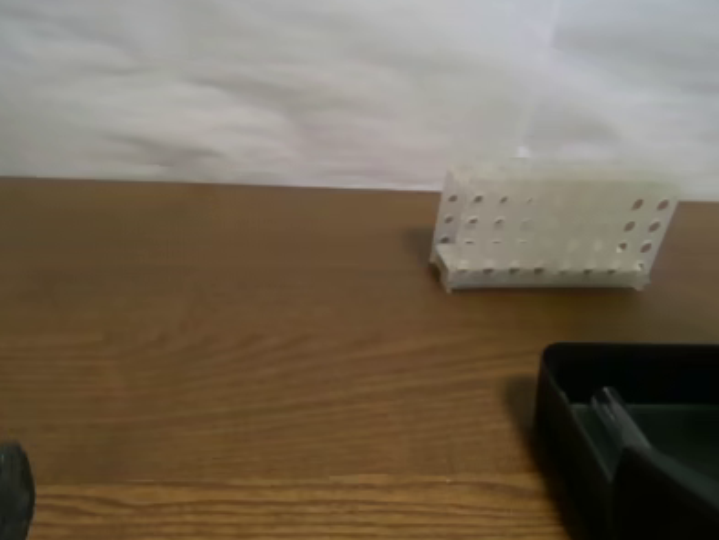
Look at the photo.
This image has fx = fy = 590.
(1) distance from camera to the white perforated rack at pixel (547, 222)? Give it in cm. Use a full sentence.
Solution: The white perforated rack at pixel (547, 222) has a depth from the camera of 47.2 cm.
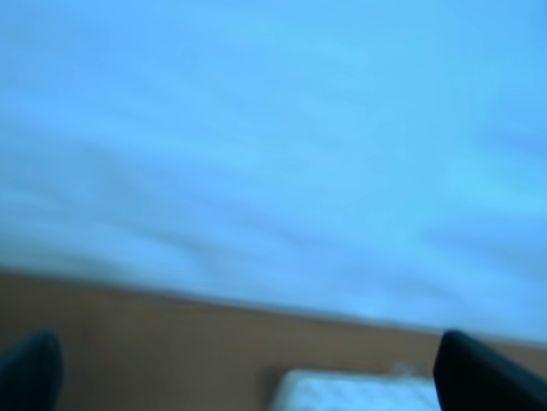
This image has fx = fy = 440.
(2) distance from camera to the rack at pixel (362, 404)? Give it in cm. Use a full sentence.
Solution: The rack at pixel (362, 404) has a depth from the camera of 42.2 cm.
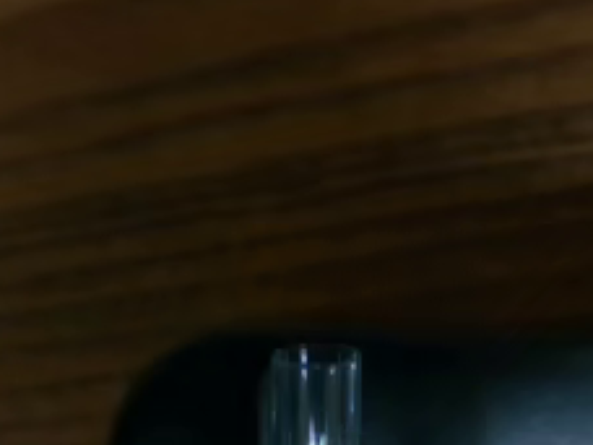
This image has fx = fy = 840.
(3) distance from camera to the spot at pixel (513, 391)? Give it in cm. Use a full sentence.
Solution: The spot at pixel (513, 391) has a depth from the camera of 15.8 cm.
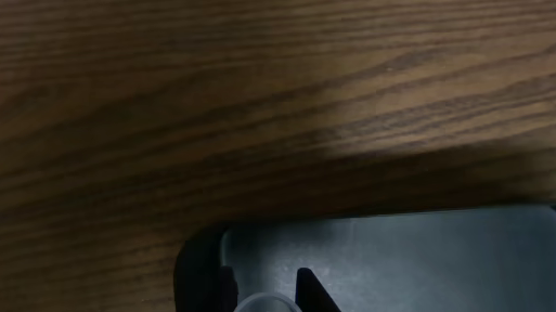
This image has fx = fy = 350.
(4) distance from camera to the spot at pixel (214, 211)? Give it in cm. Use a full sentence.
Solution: The spot at pixel (214, 211) has a depth from the camera of 17.1 cm.
